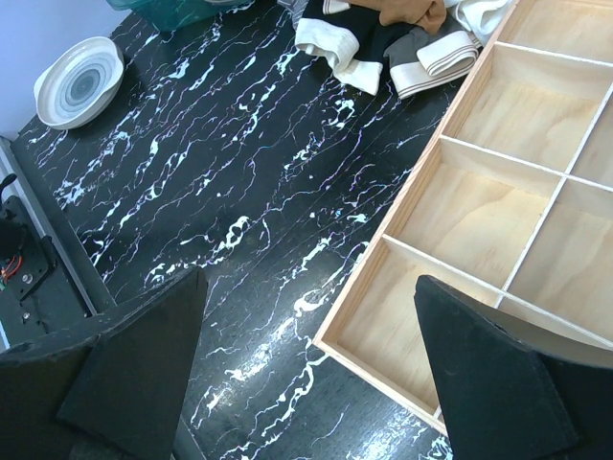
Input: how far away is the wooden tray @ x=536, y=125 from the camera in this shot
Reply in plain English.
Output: In camera coordinates, the wooden tray @ x=536, y=125 has a depth of 36.5 cm.
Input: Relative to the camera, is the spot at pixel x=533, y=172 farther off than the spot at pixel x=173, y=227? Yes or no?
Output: no
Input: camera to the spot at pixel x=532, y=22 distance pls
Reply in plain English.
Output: The distance from the camera to the spot at pixel x=532, y=22 is 40.1 cm.
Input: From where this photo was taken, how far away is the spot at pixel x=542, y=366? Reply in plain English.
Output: From the viewpoint of this photo, the spot at pixel x=542, y=366 is 6.8 cm away.
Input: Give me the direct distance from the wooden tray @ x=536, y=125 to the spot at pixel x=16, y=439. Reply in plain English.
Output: Straight-line distance, the wooden tray @ x=536, y=125 to the spot at pixel x=16, y=439: 43.1 cm.
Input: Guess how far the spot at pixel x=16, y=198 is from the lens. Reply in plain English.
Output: The spot at pixel x=16, y=198 appears at a camera distance of 61.9 cm.
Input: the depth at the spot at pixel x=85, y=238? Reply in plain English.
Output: From where the picture was taken, the spot at pixel x=85, y=238 is about 54.7 cm away.
